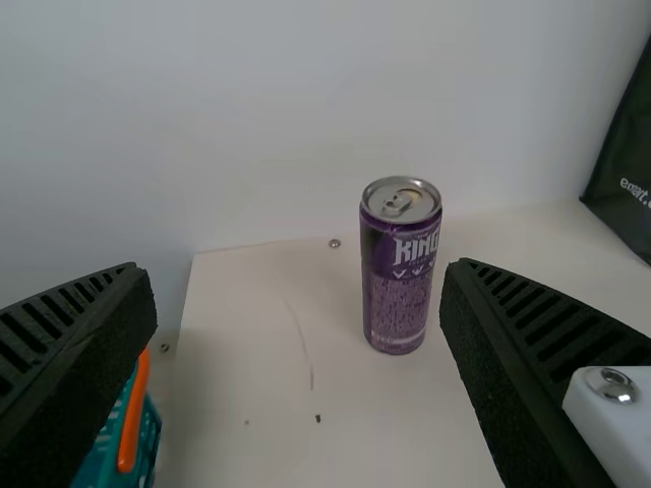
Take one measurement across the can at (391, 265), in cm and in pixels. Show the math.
Real size ≈ 5.2 cm
Opposite edges: (362, 265), (433, 265)
Apparent size = 433 − 362 = 71 px
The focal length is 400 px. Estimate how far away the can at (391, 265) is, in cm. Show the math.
Depth = focal length × real size ÷ apparent size = 400 × 5.2 ÷ 71 = 29.3 cm
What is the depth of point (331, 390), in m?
0.33
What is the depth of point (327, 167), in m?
0.42
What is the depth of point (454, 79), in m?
0.38
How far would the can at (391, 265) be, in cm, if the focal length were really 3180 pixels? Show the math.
Depth = focal length × real size ÷ apparent size = 3180 × 5.2 ÷ 71 = 232.9 cm
